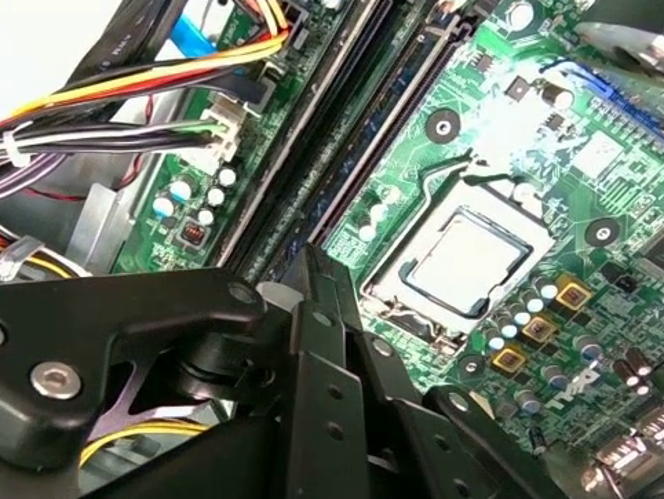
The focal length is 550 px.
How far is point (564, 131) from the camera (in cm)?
18.6
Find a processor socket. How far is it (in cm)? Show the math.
Location: (467, 248)
Opposite edges: (397, 323), (513, 201)
Size in pixels = √((513 - 397)² + (323 - 201)²) = 168 px
Physical size ≈ 6.5 cm
Depth = focal length · physical size / size in pixels = 550 · 6.5 / 168 = 21.3 cm
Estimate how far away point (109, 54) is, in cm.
13.5
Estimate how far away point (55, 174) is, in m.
0.226
